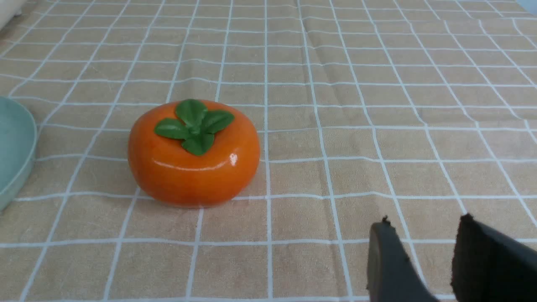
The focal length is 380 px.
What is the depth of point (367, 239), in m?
0.259
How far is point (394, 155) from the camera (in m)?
0.321
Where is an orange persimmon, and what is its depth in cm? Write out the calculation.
Location: (193, 152)
Endpoints: (128, 153), (259, 153)
Size in pixels = 259 - 128 = 131 px
True size ≈ 8.7 cm
Distance from the camera = focal length * true size / size in pixels = 380 * 8.7 / 131 = 25.2 cm
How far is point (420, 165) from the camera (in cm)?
31.3
